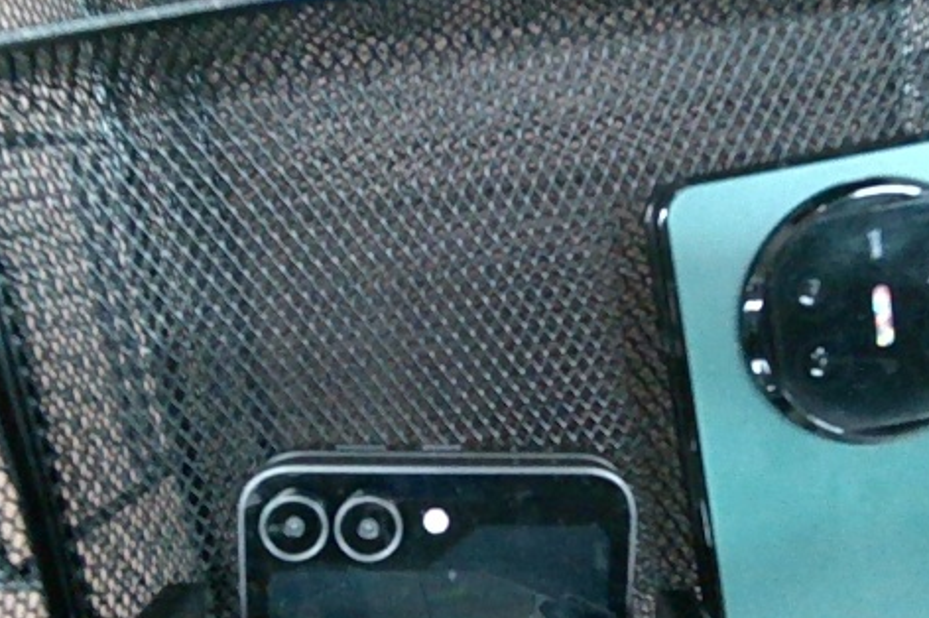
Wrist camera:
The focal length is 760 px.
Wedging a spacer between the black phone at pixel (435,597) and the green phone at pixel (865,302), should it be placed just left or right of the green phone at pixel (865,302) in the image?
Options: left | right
left
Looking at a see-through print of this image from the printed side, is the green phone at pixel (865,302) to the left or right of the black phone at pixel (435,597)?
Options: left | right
right
